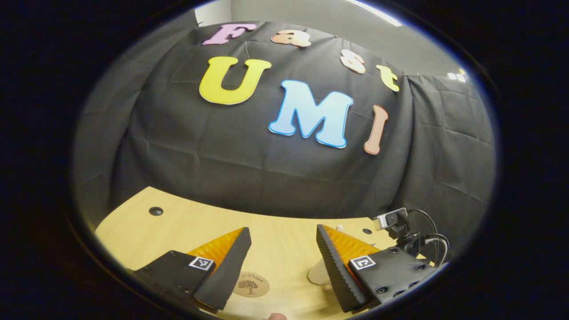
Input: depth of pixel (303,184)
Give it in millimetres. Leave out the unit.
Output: 756
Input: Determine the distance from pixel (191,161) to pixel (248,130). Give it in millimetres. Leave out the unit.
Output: 351
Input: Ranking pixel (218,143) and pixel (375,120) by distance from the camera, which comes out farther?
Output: pixel (375,120)
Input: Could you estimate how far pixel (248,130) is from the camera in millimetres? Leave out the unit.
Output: 650
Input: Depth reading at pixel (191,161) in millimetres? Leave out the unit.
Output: 623
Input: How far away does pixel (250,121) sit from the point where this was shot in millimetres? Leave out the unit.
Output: 642
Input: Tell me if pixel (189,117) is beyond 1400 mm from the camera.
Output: no
